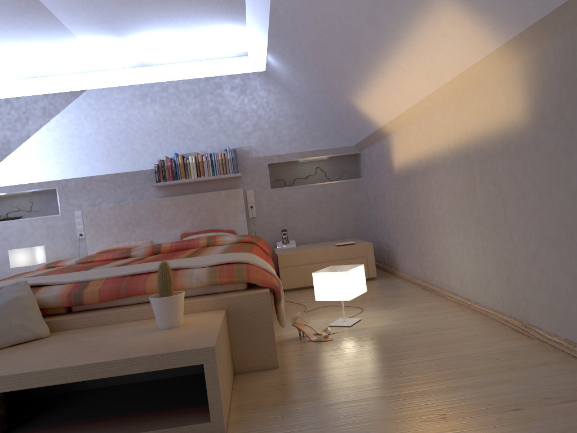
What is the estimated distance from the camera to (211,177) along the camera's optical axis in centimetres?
506

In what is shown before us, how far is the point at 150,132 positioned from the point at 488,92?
371 centimetres

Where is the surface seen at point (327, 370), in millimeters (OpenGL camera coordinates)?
(172, -676, -2193)

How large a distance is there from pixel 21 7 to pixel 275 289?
286cm

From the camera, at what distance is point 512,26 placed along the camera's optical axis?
2.00m

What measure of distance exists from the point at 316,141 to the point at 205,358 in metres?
3.96

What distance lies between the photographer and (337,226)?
17.6ft

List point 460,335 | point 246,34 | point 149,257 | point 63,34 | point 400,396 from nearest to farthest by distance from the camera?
point 400,396, point 460,335, point 149,257, point 63,34, point 246,34

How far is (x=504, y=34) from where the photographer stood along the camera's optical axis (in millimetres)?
2079

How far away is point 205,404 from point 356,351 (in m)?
0.87

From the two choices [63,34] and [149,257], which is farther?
[63,34]

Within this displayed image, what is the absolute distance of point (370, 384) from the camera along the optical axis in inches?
77.4

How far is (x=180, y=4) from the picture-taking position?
12.6 feet

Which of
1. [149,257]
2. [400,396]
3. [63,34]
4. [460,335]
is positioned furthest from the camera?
[63,34]

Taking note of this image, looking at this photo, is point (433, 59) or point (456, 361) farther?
point (433, 59)

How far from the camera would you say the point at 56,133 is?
5179mm

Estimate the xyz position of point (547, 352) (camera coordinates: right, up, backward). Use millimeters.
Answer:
(1078, -565, -2076)

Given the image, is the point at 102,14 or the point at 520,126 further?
the point at 102,14

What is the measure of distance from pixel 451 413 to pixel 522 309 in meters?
0.98

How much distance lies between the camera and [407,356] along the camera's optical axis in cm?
225

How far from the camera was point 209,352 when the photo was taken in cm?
165

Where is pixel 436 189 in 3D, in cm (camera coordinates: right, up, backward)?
(98, 18, -330)

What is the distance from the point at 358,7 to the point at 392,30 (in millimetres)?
231
